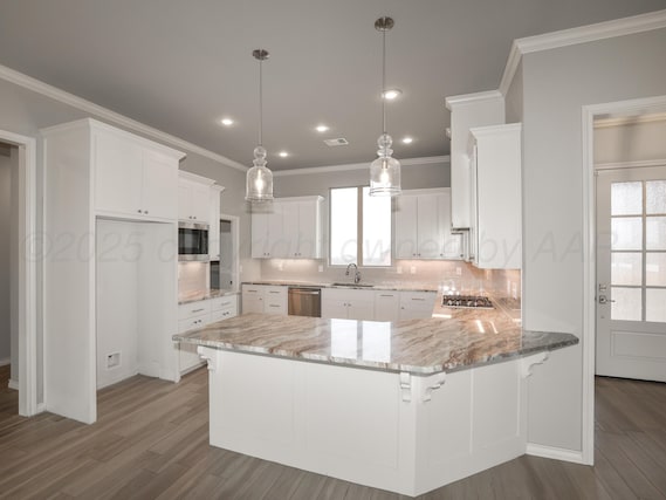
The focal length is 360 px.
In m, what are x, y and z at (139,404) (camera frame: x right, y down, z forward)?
(-1.86, 1.49, 3.43)

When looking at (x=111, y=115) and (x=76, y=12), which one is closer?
(x=76, y=12)

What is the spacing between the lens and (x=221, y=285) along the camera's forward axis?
6014 millimetres

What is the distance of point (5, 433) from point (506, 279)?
16.2 feet

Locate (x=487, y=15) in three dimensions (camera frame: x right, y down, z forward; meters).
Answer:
(0.96, -1.46, 2.31)

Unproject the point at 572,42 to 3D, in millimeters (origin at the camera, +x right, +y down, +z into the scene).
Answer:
(1611, -1394, 2524)

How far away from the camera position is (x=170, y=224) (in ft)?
12.9

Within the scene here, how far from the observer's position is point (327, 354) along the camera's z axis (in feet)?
6.46

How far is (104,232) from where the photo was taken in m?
3.89

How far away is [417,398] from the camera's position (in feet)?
6.68

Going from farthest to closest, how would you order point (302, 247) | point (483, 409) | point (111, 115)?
point (302, 247), point (111, 115), point (483, 409)

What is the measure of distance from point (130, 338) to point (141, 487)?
7.72 feet

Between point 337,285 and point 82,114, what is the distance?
3.98 metres

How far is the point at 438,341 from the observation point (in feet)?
7.51

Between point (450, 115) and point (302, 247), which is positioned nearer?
point (450, 115)

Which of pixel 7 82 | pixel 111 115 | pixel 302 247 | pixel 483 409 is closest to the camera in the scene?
pixel 483 409

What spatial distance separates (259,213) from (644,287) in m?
5.37

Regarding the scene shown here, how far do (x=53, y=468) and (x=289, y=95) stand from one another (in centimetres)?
344

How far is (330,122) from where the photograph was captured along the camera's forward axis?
414 centimetres

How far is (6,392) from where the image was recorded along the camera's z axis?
3619mm

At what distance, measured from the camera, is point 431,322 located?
2.87 metres

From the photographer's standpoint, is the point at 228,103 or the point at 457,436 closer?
the point at 457,436

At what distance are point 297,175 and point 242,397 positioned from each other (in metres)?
4.68
